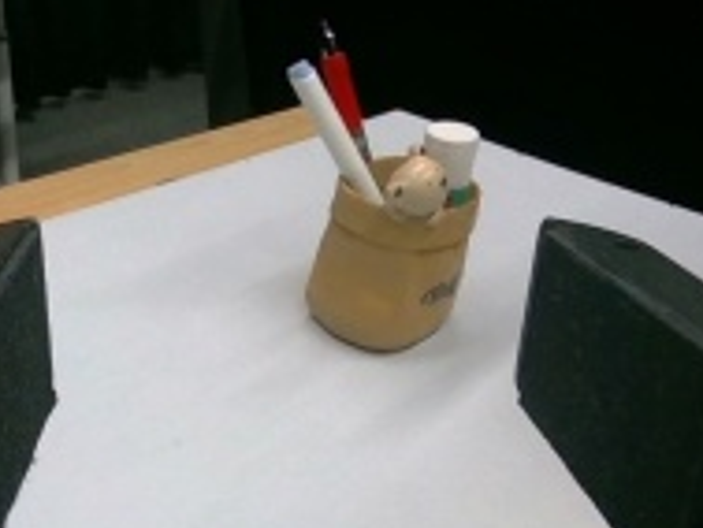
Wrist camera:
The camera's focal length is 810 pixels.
Q: Which is the more faraway one, the spot at (522, 176) or the spot at (132, 135)?
A: spot at (132, 135)
Q: How far from the camera would you say the spot at (474, 146) is? Use centimeters. Round it.
A: 41
Q: Is it more than 60 cm from the camera to the spot at (600, 139)?
A: yes
Q: From this vantage point, how far off is the spot at (180, 410)? Use centimeters. Round it.
A: 36
Q: Out of the spot at (582, 262) and the spot at (284, 120), which is closer in?
A: spot at (582, 262)
